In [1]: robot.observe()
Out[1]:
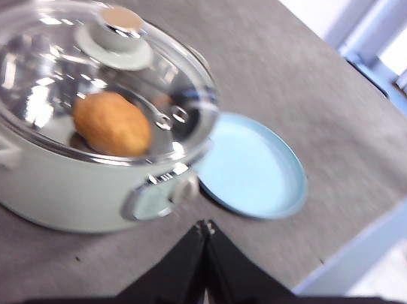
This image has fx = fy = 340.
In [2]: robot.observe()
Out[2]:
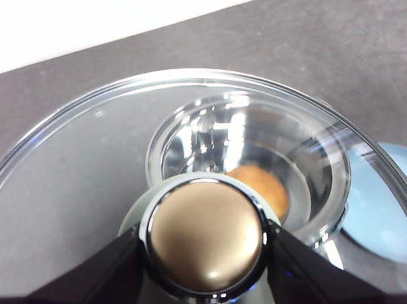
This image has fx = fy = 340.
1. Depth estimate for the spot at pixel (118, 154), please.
In this image, the depth of the spot at pixel (118, 154) is roughly 55 centimeters.
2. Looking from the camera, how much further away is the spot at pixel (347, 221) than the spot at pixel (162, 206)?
Subtracting the depth of the spot at pixel (162, 206) from that of the spot at pixel (347, 221) gives 38 centimeters.
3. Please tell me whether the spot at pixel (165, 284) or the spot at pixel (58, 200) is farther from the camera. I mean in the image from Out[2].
Comparing the spot at pixel (58, 200) and the spot at pixel (165, 284), the more distant object is the spot at pixel (58, 200).
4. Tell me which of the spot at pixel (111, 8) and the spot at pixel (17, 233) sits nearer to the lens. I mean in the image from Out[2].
Between the spot at pixel (17, 233) and the spot at pixel (111, 8), the nearer to the camera turns out to be the spot at pixel (17, 233).
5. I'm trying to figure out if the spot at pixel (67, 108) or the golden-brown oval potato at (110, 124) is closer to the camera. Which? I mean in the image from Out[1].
Depth-wise, of the spot at pixel (67, 108) and the golden-brown oval potato at (110, 124), the nearer is the golden-brown oval potato at (110, 124).
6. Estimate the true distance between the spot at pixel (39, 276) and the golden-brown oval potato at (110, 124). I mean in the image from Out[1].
The vector from the spot at pixel (39, 276) to the golden-brown oval potato at (110, 124) has a length of 16 centimeters.
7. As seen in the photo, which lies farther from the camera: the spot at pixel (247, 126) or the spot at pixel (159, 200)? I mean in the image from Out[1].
For the spot at pixel (247, 126) versus the spot at pixel (159, 200), the deeper object is the spot at pixel (247, 126).
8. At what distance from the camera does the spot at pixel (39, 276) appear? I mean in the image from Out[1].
The distance from the camera to the spot at pixel (39, 276) is 33 centimeters.
